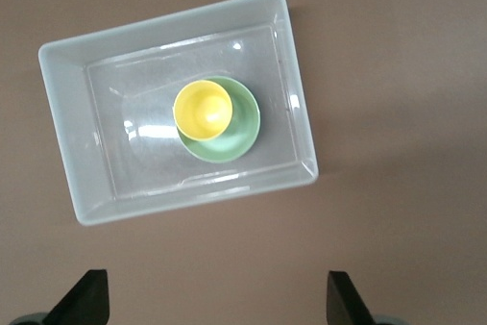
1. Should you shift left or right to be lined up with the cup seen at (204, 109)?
Left
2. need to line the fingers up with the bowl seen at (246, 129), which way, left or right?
Right
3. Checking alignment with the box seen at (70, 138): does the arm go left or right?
Left
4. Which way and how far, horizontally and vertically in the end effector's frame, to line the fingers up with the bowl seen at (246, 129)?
1.7 cm right / 6.4 cm up
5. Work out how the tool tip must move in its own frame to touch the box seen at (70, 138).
21.8 cm left / 5.2 cm up / 33.7 cm forward
